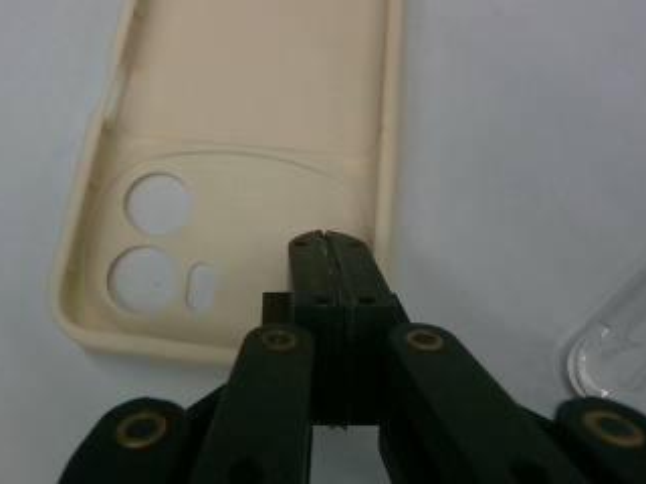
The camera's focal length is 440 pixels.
**Question:** Estimate depth: pixel <265, 81>. Report lengths in cm. Roughly is fine.
**Answer:** 13 centimetres

**Question:** How far are pixel <348, 234> and pixel <404, 113> from each other (cm)? Roughly is fine.
**Answer:** 4 centimetres

**Question:** Depth to pixel <610, 144>, please. Report lengths in cm. Roughly is fine.
**Answer:** 13 centimetres

**Question:** What is the depth value of pixel <188, 329> (cm)? Roughly is fine.
**Answer:** 11 centimetres

**Question:** What's the depth to pixel <404, 113> (cm)? Roughly is fine.
**Answer:** 13 centimetres

**Question:** please estimate depth for pixel <219, 198>
Report lengths in cm. Roughly is fine.
**Answer:** 12 centimetres

**Question:** From the camera's point of view, is pixel <53, 164> more than 24 centimetres away?
**Answer:** nope

